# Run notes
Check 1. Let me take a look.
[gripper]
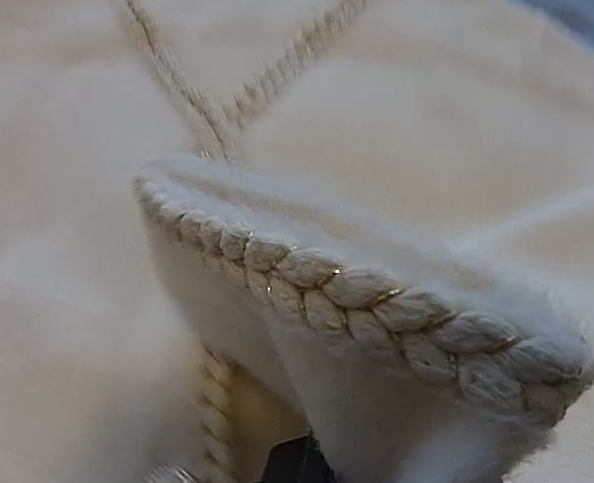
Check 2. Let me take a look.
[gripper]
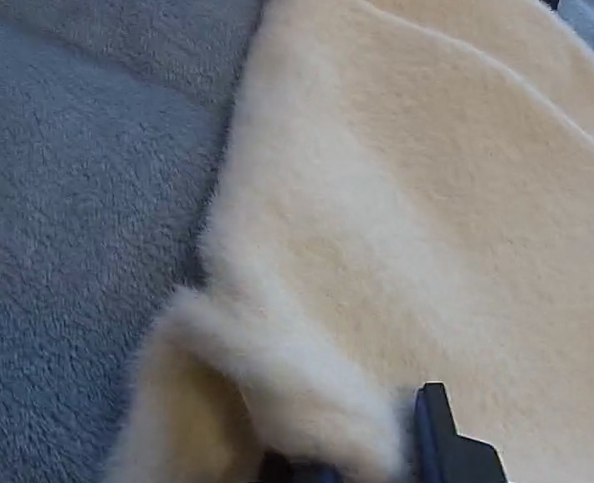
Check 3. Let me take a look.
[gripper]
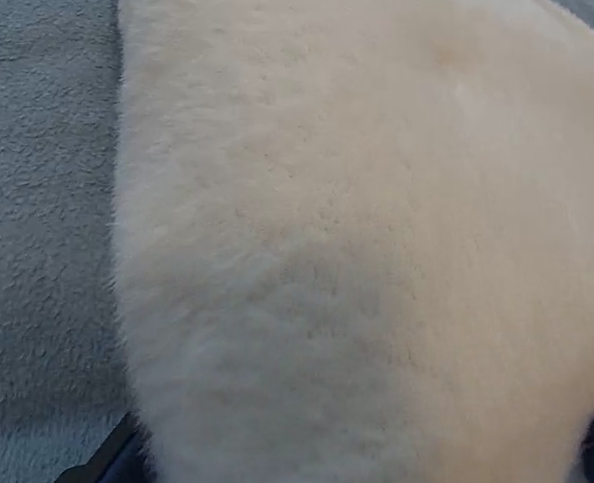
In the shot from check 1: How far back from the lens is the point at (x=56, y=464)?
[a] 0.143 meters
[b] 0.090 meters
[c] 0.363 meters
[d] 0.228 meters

[a] 0.143 meters

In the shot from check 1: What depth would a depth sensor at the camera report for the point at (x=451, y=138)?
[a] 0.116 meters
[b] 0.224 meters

[b] 0.224 meters

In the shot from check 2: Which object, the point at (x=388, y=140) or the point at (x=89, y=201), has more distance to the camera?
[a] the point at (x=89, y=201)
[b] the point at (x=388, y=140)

[b] the point at (x=388, y=140)

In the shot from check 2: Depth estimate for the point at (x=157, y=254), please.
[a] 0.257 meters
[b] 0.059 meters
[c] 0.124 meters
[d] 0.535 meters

[c] 0.124 meters

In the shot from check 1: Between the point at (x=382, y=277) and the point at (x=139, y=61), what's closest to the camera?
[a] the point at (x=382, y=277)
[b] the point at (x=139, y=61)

[a] the point at (x=382, y=277)

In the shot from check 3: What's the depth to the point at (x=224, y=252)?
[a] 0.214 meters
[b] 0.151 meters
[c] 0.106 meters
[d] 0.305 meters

[c] 0.106 meters

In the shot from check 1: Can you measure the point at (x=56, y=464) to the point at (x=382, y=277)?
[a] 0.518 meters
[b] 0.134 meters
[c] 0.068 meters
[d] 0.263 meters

[b] 0.134 meters

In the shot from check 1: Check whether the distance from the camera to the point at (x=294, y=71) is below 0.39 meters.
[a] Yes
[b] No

[a] Yes

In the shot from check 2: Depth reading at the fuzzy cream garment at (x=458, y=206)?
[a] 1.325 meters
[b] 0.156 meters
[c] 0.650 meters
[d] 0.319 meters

[b] 0.156 meters

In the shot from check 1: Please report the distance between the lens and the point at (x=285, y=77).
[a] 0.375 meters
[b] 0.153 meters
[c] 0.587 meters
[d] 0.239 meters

[d] 0.239 meters

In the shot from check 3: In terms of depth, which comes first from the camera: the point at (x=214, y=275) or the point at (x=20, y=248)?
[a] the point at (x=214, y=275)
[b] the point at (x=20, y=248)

[a] the point at (x=214, y=275)

